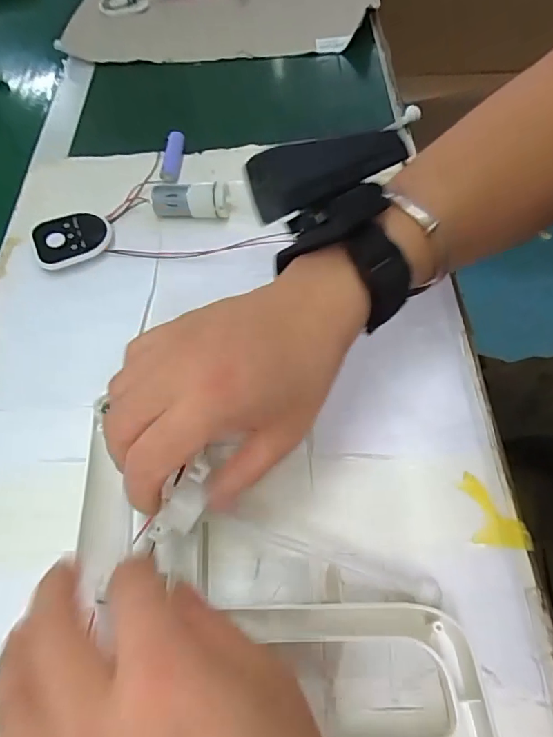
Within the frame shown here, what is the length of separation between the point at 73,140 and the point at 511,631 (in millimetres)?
641

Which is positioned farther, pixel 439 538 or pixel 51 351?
pixel 51 351

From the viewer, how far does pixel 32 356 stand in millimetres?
325

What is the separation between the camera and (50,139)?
583 mm

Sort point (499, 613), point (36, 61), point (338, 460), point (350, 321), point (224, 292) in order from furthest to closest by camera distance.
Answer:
point (36, 61)
point (224, 292)
point (338, 460)
point (499, 613)
point (350, 321)

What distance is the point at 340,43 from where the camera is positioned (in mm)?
489

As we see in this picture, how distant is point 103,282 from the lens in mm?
361

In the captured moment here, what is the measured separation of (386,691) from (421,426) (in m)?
0.136

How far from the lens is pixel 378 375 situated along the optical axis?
0.310m

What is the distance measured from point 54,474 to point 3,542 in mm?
41

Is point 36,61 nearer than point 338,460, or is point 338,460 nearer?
point 338,460

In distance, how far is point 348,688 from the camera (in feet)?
0.757

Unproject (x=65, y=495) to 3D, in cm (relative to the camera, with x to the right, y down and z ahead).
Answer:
(-12.0, 7.2, 28.3)

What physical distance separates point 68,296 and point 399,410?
24.2 cm

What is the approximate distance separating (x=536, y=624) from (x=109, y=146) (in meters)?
0.629

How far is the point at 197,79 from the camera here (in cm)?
51.6

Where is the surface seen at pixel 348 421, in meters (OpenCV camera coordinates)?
(0.044, 0.032, 0.297)

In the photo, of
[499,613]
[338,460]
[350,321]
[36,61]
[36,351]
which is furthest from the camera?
[36,61]

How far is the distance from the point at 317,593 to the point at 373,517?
0.050 metres

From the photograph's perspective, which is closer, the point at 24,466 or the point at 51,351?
the point at 24,466

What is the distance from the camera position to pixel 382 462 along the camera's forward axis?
28.2 cm

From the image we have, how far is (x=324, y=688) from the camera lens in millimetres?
231

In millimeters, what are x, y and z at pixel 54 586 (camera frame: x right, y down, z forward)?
(-79, 78, 179)
